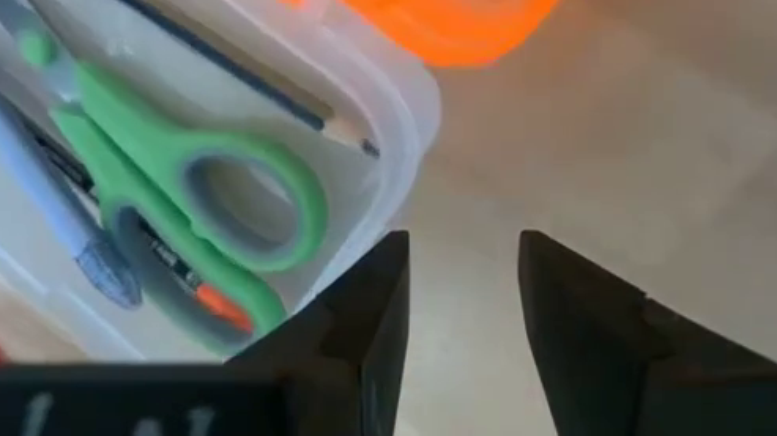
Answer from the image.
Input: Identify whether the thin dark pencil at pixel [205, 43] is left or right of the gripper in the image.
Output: left
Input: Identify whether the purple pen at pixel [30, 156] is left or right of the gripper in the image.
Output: left
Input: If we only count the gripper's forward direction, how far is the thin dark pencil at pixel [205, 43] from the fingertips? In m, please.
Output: 0.045 meters
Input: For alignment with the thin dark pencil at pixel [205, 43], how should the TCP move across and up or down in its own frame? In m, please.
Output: left 0.068 meters, up 0.039 meters
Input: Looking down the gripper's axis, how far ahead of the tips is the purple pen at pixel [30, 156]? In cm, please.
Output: 6.3 centimeters
